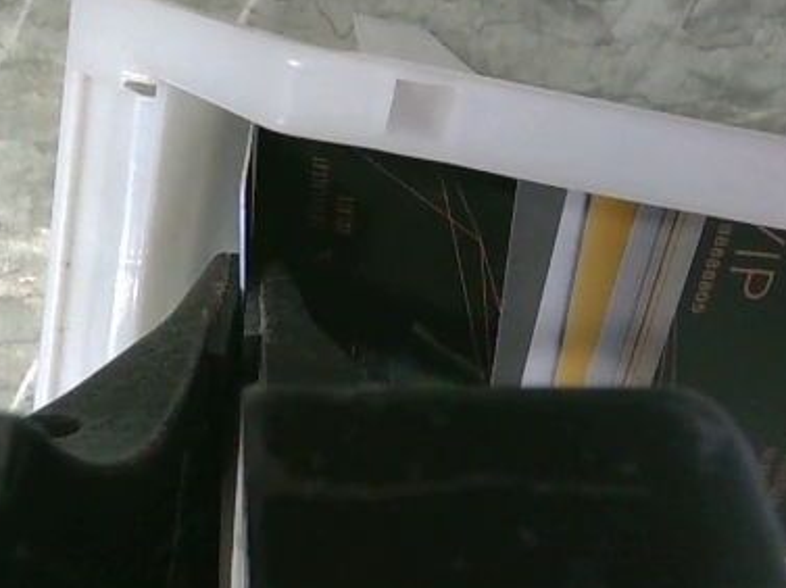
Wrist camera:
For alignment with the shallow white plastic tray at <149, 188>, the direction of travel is left.
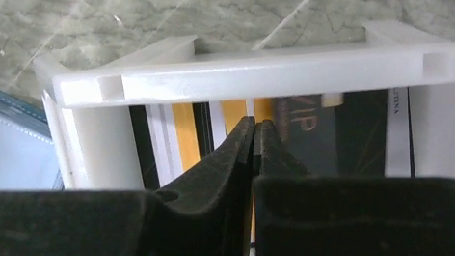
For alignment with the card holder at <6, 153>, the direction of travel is left.
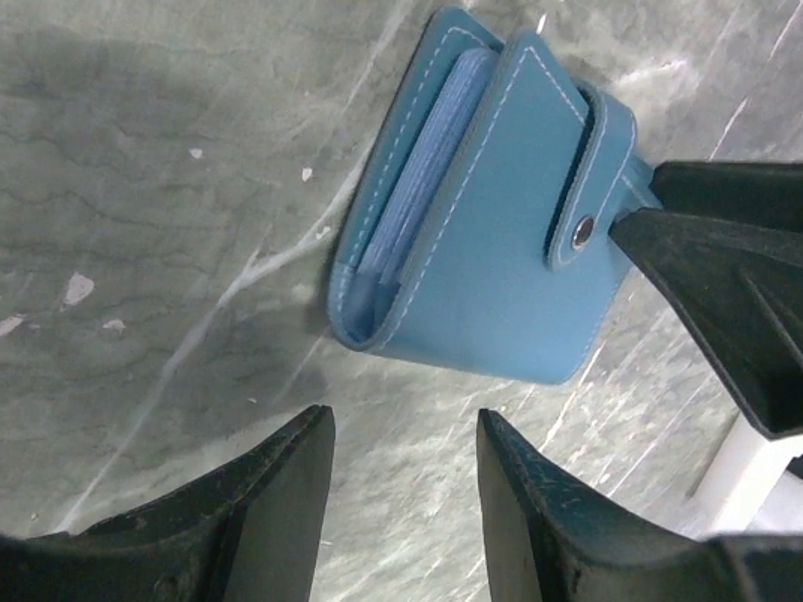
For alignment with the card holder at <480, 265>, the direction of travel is right.
